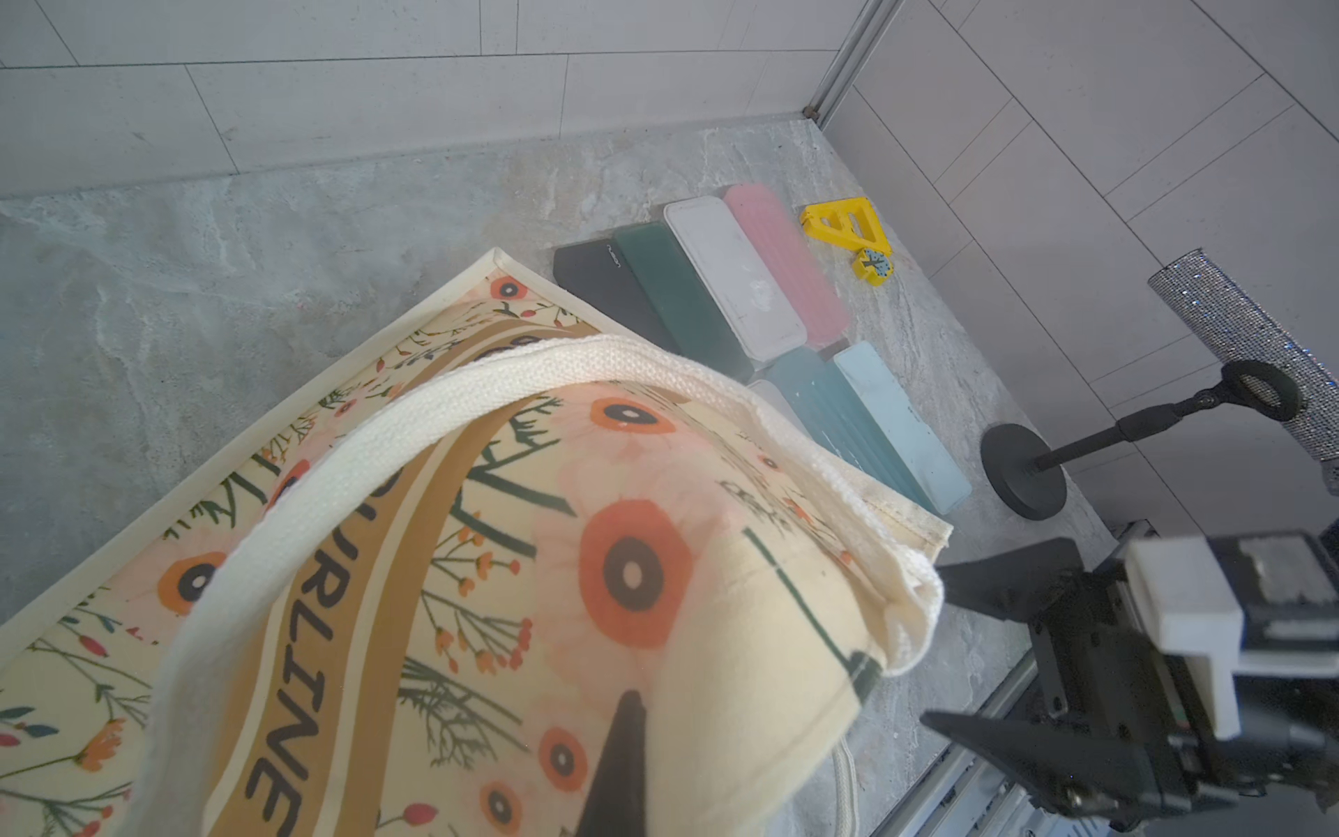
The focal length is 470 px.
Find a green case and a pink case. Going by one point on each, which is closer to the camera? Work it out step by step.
Green case: at (662, 268), depth: about 48.1 cm
Pink case: at (774, 234), depth: about 56.1 cm
Depths: 48.1 < 56.1
Closer: green case
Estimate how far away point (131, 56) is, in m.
0.336
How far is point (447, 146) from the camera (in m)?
0.491
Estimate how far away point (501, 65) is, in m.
0.466
